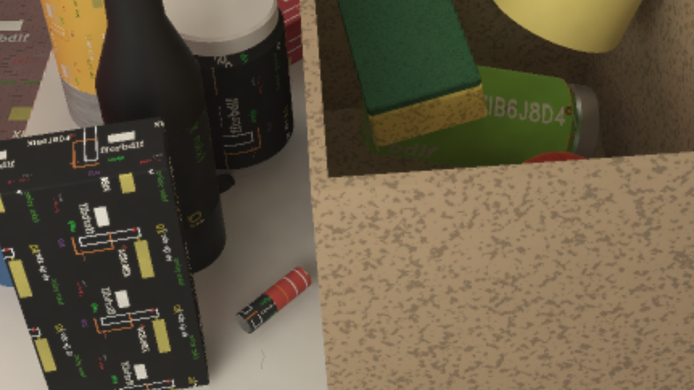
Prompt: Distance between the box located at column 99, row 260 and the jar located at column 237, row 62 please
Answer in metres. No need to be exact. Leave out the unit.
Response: 0.19

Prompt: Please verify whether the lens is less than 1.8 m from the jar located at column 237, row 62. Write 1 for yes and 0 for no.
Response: 1

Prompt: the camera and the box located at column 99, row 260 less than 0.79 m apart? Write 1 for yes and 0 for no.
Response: 1

